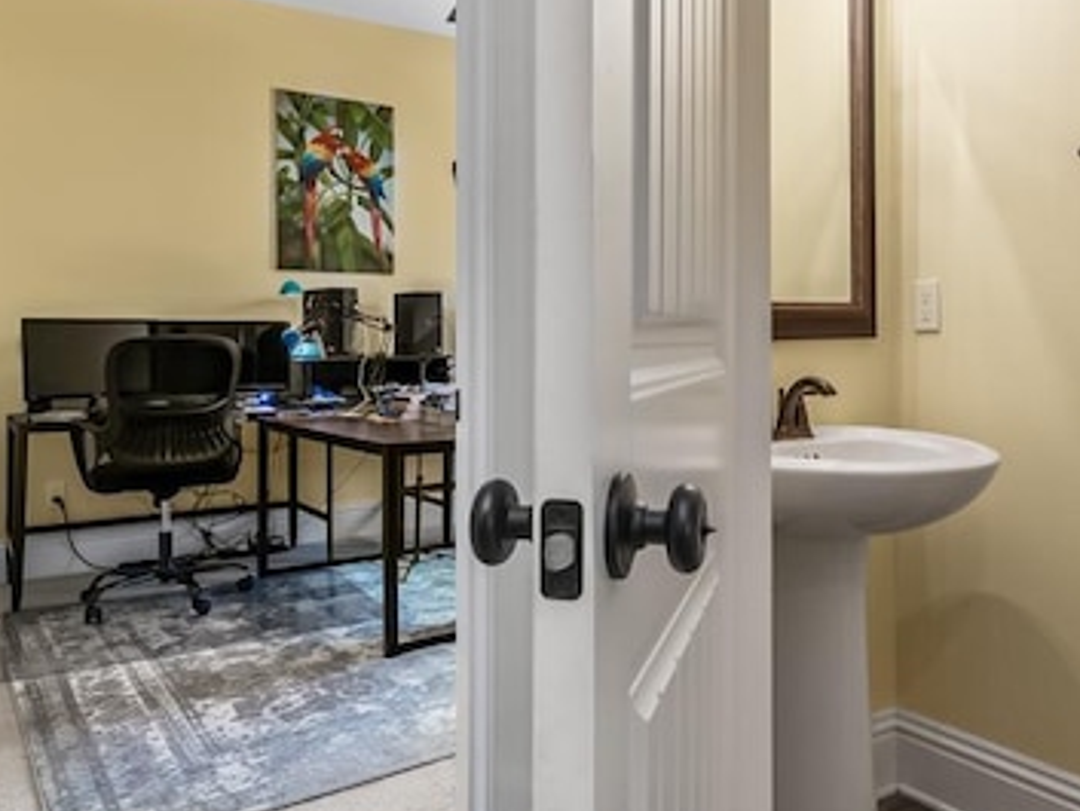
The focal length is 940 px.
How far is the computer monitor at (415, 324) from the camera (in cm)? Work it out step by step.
Opposite edges: (418, 291), (418, 357)
Real size ≈ 33.0 cm
Apparent size = 357 - 291 = 66 px
Depth = focal length * real size / apparent size = 940 * 33.0 / 66 = 470.0 cm
